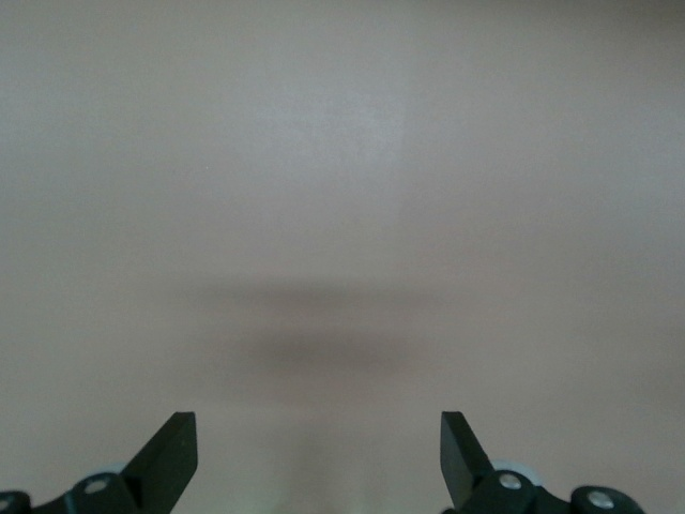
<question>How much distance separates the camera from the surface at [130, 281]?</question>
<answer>Approx. 593 millimeters.</answer>
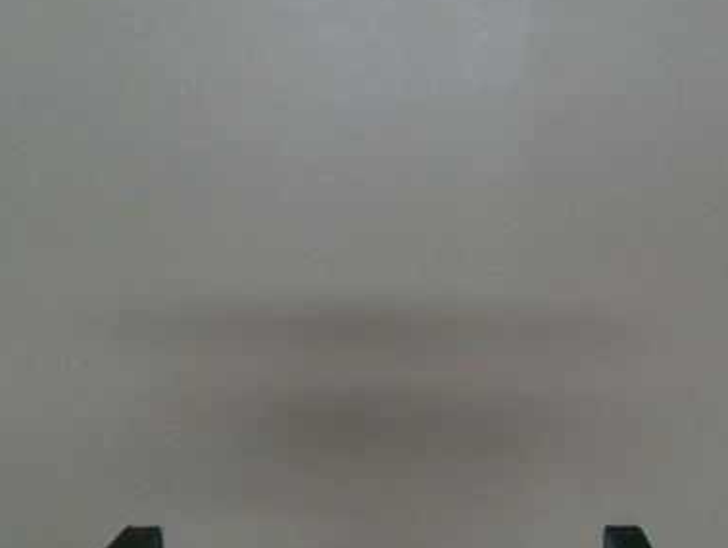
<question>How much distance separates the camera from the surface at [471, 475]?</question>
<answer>Approx. 634 millimeters.</answer>
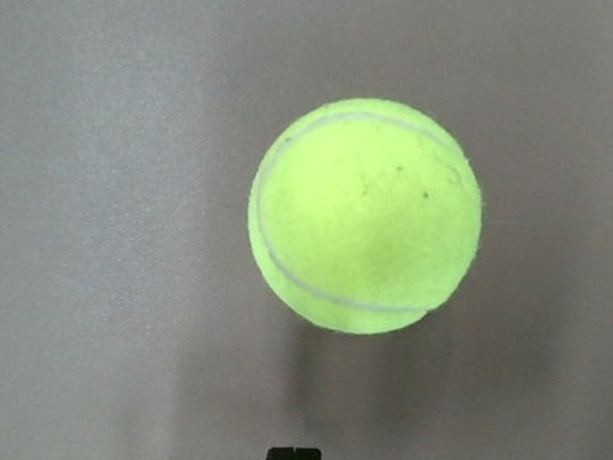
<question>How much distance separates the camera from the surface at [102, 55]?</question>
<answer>Approx. 179 millimeters.</answer>
